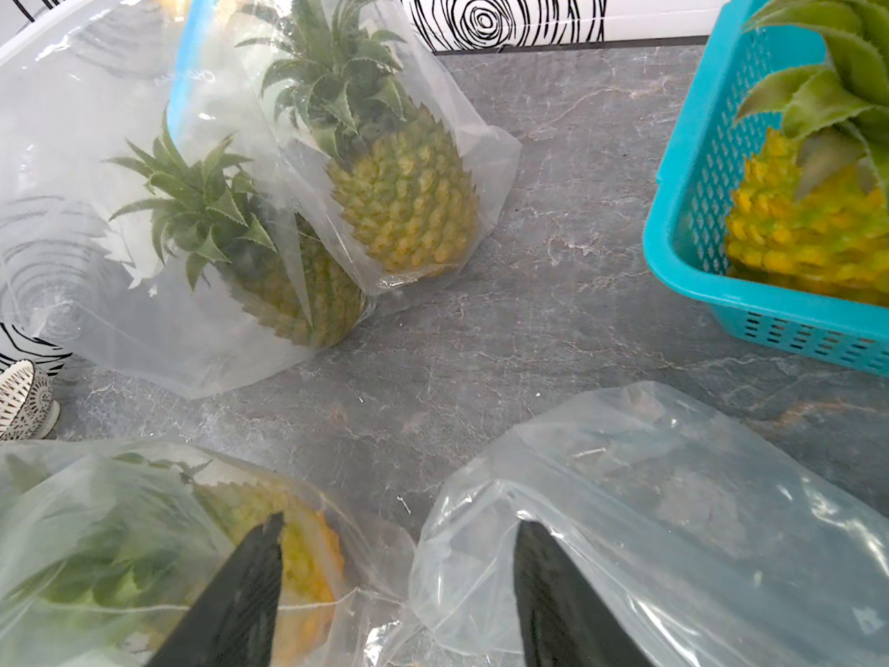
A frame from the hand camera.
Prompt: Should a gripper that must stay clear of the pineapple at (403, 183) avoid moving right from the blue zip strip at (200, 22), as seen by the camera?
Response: yes

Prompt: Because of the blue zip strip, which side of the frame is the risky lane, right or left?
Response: left

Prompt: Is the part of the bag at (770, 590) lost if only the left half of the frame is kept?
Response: yes

